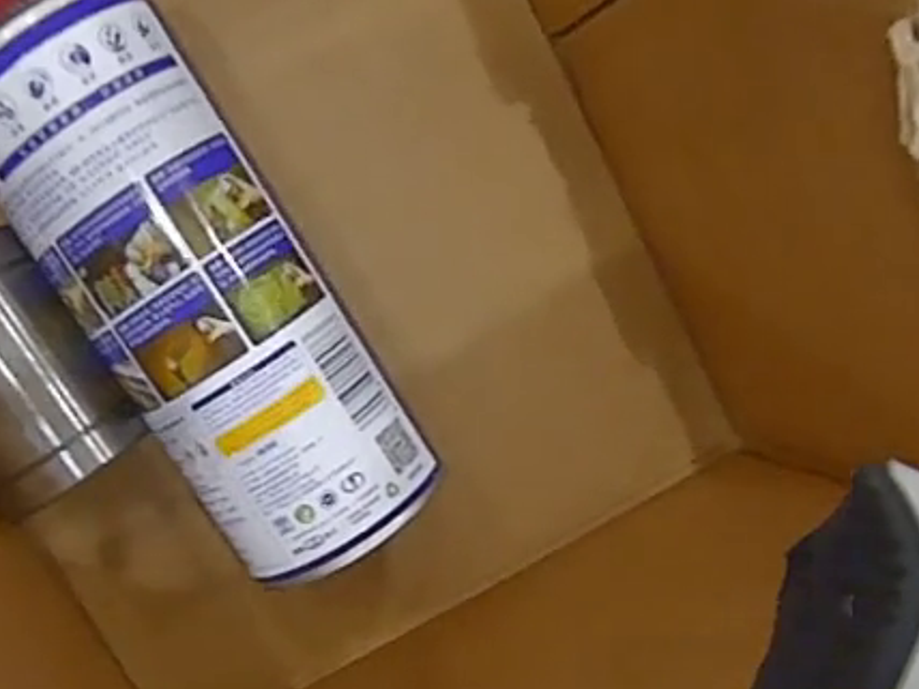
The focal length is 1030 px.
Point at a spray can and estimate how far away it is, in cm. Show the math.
Location: (78, 104)
Endpoints: (57, 292), (255, 168)
Apparent size = √((255 - 57)² + (292 - 168)²) = 234 px
Actual size ≈ 6.0 cm
Distance = focal length × actual size / apparent size = 1030 × 6.0 / 234 = 26.4 cm
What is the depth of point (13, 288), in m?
0.27
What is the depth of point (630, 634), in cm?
27.6
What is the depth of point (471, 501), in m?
0.34
